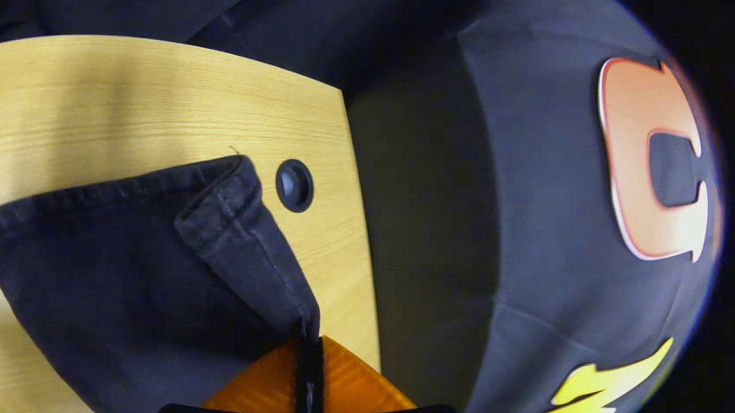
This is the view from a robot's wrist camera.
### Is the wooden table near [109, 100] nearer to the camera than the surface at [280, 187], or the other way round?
wooden table near [109, 100]

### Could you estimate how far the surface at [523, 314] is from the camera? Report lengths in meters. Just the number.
0.27

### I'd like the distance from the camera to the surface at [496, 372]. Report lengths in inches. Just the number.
11

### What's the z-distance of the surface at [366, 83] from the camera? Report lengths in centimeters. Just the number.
34

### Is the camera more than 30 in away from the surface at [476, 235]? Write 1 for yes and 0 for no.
0

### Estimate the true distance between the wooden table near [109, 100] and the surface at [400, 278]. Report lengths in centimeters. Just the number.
37

